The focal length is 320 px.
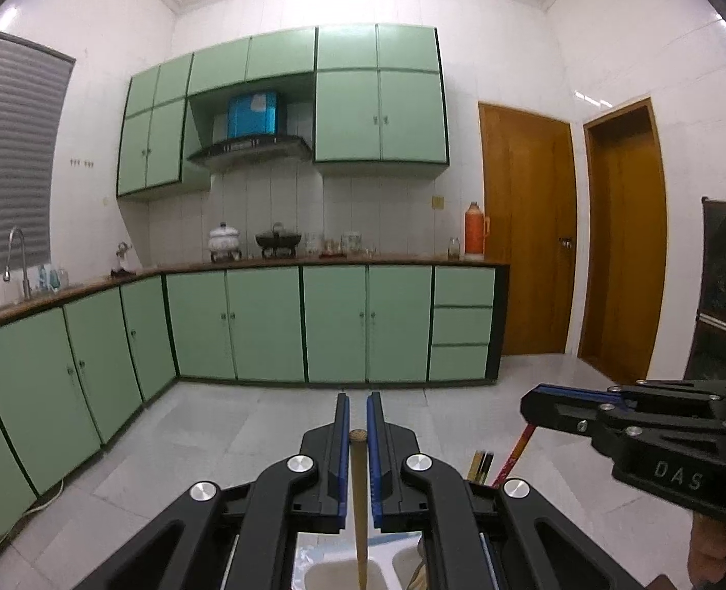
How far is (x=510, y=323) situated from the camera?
2.349 metres

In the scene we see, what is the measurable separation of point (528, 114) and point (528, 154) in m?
0.379

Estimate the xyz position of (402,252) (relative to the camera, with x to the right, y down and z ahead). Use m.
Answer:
(0.280, -0.309, 2.242)

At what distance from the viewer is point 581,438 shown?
1191 millimetres

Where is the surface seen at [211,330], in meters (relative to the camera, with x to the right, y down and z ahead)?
(-0.950, 0.212, 1.814)

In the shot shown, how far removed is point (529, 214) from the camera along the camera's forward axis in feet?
7.189

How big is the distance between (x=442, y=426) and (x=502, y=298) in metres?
0.822

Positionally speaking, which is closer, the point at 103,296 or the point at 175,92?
the point at 103,296

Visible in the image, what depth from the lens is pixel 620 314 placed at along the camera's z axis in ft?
6.237

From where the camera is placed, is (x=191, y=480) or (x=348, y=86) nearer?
(x=191, y=480)

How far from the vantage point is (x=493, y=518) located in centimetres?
5.9

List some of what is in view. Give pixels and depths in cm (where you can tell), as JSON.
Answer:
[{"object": "white utensil holder", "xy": [314, 585], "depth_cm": 18.5}, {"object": "plain wooden chopstick", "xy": [358, 511]}]

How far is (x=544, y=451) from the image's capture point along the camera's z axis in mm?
1157

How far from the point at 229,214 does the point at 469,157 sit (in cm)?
185.5

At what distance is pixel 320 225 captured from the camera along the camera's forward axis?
7.280ft

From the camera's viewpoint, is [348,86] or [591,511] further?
[348,86]

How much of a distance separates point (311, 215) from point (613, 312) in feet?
8.305

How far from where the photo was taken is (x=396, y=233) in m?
2.222
